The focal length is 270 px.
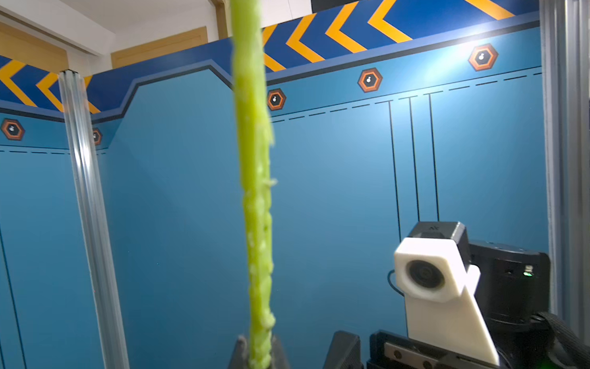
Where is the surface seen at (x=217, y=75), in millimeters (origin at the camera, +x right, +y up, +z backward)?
(-184, 235, -611)

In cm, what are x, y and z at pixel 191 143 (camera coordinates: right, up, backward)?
(-25.5, 9.3, -62.7)

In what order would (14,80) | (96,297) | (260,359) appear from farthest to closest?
(96,297)
(14,80)
(260,359)

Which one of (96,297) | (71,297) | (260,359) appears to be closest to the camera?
(260,359)

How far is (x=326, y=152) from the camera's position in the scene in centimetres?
59.3

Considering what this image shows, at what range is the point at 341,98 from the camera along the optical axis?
0.582m

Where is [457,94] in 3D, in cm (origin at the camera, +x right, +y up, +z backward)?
(30.0, 15.7, -55.9)

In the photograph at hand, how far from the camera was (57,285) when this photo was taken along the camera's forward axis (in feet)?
1.830

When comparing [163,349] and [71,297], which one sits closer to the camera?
[71,297]

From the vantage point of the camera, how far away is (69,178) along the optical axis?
2.040 ft

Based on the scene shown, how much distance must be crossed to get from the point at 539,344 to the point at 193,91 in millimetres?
668

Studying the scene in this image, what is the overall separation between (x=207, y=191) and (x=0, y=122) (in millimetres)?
445

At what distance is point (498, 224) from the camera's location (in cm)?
56.7

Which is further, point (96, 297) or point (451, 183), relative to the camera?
point (96, 297)

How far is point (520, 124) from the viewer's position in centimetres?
55.2

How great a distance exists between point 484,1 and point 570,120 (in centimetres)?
24.1

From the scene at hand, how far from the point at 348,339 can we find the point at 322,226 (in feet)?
1.310

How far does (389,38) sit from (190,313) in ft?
2.436

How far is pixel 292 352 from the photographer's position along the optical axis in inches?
24.84

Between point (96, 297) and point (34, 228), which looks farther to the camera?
point (96, 297)

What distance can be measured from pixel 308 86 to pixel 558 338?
500 mm

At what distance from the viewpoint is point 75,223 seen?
24.43 inches

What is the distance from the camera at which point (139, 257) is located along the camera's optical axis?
2.177 feet
